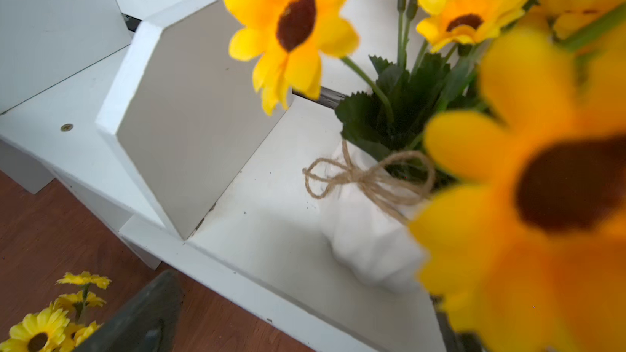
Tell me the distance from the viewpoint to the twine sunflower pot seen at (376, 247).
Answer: Looking through the camera, the twine sunflower pot seen at (376, 247) is about 123 millimeters away.
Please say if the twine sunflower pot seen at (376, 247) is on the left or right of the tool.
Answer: Measured against the claw, the twine sunflower pot seen at (376, 247) lies right.
